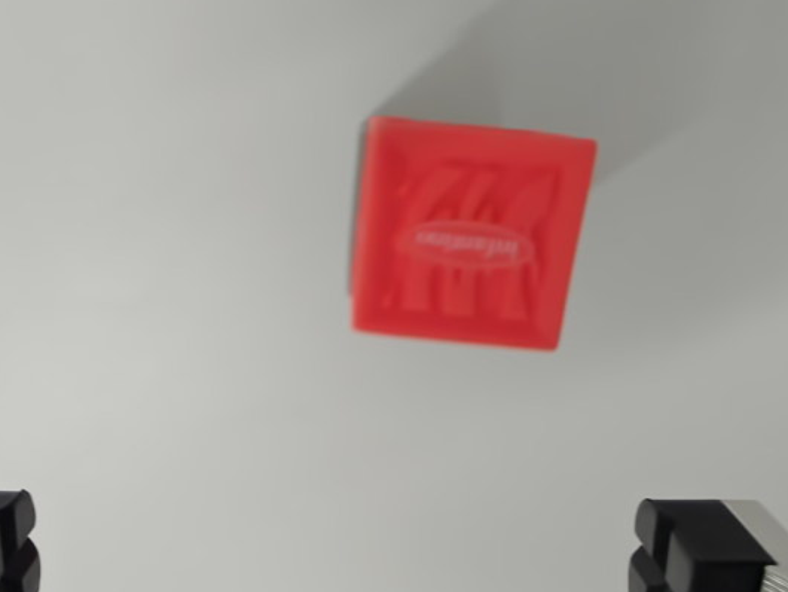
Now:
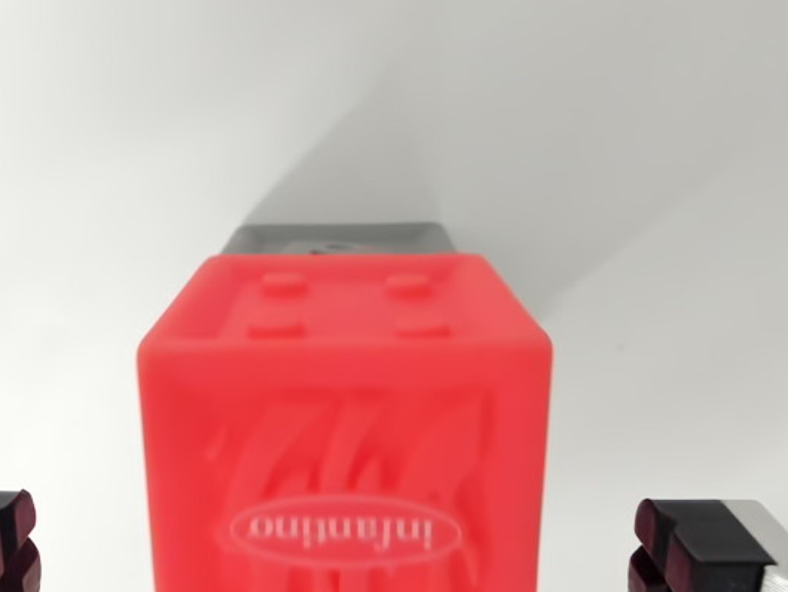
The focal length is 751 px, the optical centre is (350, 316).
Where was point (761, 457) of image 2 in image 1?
[708, 328]
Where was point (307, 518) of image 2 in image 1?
[448, 234]
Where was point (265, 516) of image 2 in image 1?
[426, 231]
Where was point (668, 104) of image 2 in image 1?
[669, 62]
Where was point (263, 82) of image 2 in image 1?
[394, 15]
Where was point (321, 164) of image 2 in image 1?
[426, 78]
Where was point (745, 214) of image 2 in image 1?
[714, 147]
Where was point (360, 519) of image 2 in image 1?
[478, 238]
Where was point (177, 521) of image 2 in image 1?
[376, 228]
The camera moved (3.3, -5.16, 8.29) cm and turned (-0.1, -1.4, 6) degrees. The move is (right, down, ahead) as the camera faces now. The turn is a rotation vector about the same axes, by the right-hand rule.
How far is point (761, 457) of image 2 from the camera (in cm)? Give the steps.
Same point in image 1: (708, 328)
Lens distortion: small
Corrected for the turn = (708, 328) rotated by (0.1, 1.4, -6) degrees = (730, 288)
Shift in y = 288 - 457 = -169 px
Pixels from centre = 288 - 316 = -28 px
Depth = (focal length * move down - pixels from centre * move ahead) / shift = (751 * (-5.16) - (-28) * 8.29) / (-169) = (-3875.16 - (-232.12)) / (-169) = -3643.04 / (-169) = 21.6 cm
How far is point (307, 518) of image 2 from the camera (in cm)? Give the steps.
Same point in image 1: (448, 234)
Lens distortion: small
Corrected for the turn = (448, 234) rotated by (0.1, 1.4, -6) degrees = (457, 222)
Shift in y = 222 - 518 = -296 px
Pixels from centre = 222 - 316 = -94 px
Depth = (focal length * move down - pixels from centre * move ahead) / shift = (751 * (-5.16) - (-94) * 8.29) / (-296) = (-3875.16 - (-779.26)) / (-296) = -3095.9 / (-296) = 10.5 cm
